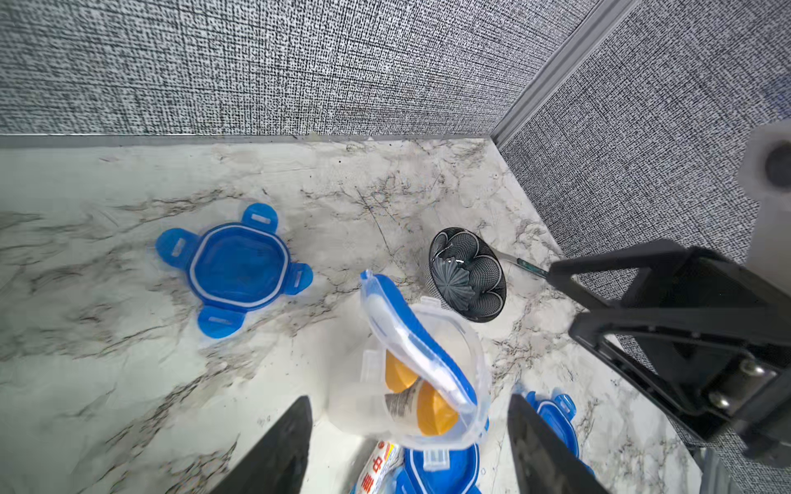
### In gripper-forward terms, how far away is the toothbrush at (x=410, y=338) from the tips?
Looks like 4.7 centimetres.

